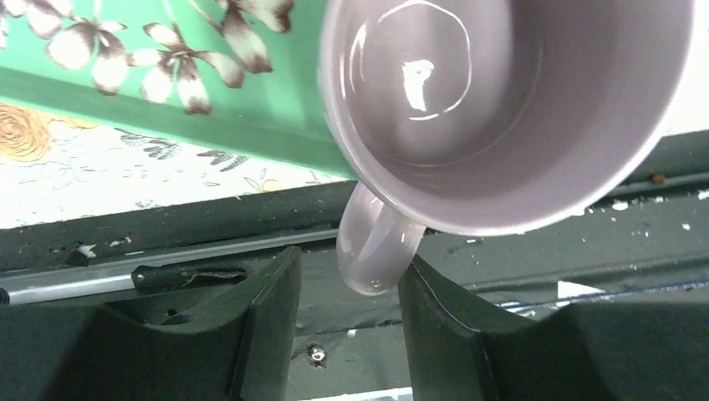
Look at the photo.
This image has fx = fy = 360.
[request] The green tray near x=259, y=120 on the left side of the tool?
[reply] Yes
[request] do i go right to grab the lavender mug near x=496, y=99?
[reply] Yes
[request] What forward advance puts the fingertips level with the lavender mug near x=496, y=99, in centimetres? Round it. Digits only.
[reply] 5
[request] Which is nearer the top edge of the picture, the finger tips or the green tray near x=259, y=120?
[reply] The green tray near x=259, y=120
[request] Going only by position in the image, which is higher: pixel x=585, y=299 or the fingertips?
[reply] The fingertips
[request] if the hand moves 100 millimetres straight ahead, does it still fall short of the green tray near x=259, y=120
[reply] No
